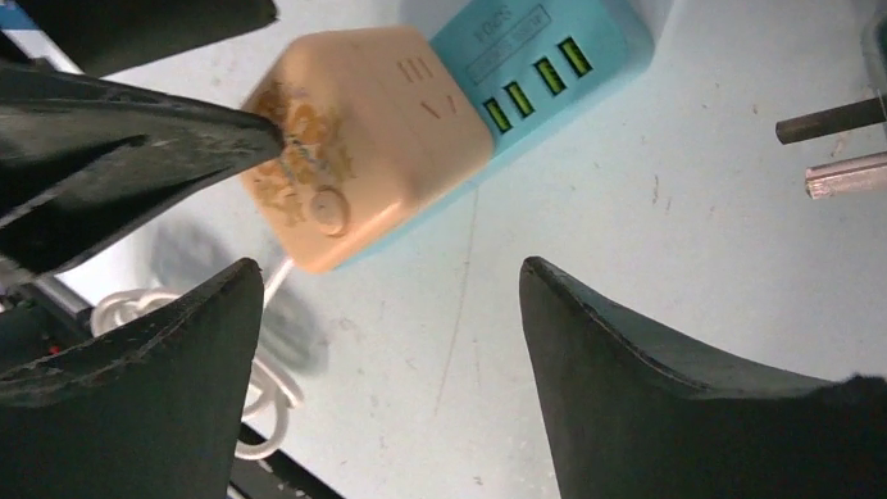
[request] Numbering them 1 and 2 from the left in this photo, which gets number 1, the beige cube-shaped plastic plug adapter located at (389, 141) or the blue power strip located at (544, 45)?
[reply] the beige cube-shaped plastic plug adapter
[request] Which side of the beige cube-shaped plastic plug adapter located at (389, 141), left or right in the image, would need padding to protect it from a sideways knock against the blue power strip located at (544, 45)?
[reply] right
